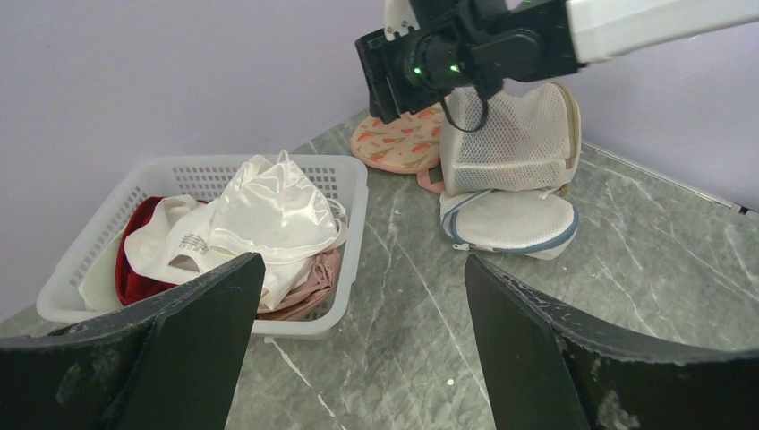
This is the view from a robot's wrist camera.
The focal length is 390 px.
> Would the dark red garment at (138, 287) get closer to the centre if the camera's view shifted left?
Yes
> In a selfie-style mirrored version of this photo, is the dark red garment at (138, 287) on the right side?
Yes
